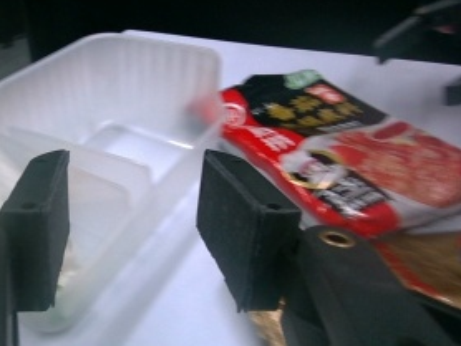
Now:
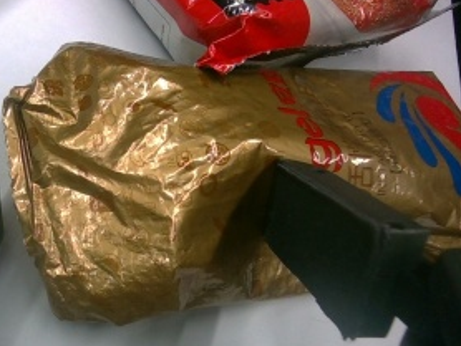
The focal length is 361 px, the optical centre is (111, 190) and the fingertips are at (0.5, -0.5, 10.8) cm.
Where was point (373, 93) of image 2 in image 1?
[460, 248]
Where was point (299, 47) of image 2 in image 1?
[394, 229]
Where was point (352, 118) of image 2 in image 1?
[442, 268]
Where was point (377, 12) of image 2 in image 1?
[453, 195]
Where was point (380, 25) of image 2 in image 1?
[459, 201]
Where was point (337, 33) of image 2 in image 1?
[425, 214]
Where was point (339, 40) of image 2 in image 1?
[430, 215]
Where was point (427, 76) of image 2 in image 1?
out of view
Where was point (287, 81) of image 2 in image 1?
[393, 248]
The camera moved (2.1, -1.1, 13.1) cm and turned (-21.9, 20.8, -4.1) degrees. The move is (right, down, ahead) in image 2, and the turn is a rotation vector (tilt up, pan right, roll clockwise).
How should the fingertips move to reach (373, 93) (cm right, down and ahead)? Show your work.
In image 1: (460, 248)
Lens distortion: small
Without the rotation = (460, 248) rotated by (21.9, -20.8, 4.1) degrees = (267, 125)
Shift in x = 267 - 373 = -106 px
Pixels from centre = 267 - 111 = 156 px
Depth = (focal length * move right - pixels from centre * move ahead) / shift = (361 * 2.1 - 156 * 13.1) / (-106) = (758.1 - 2043.6) / (-106) = -1285.5 / (-106) = 12.1 cm
Right of the camera = (x - centre x) * depth / focal length = (373 - 111) * 12.1 / 361 = 8.8 cm
Down from the camera = (y - centre y) * depth / focal length = (93 - 190) * 12.1 / 361 = -3.3 cm
Offset = (right, down, depth) - fingertips = (8.8, -3.3, 12.1) - (0.5, -0.5, 10.8) = (8.3, -2.8, 1.3) cm
Between the fingers? no
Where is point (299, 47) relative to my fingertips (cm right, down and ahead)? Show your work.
In image 1: (394, 229)
Lens distortion: small
Without the rotation = (394, 229) rotated by (21.9, -20.8, 4.1) degrees = (228, 106)
Shift in x = 228 - 299 = -71 px
Pixels from centre = 228 - 111 = 117 px
Depth = (focal length * move right - pixels from centre * move ahead) / shift = (361 * 2.1 - 117 * 13.1) / (-71) = (758.1 - 1532.7) / (-71) = -774.6 / (-71) = 10.9 cm
Right of the camera = (x - centre x) * depth / focal length = (299 - 111) * 10.9 / 361 = 5.7 cm
Down from the camera = (y - centre y) * depth / focal length = (47 - 190) * 10.9 / 361 = -4.3 cm
Offset = (right, down, depth) - fingertips = (5.7, -4.3, 10.9) - (0.5, -0.5, 10.8) = (5.2, -3.8, 0.1) cm
Between the fingers? no
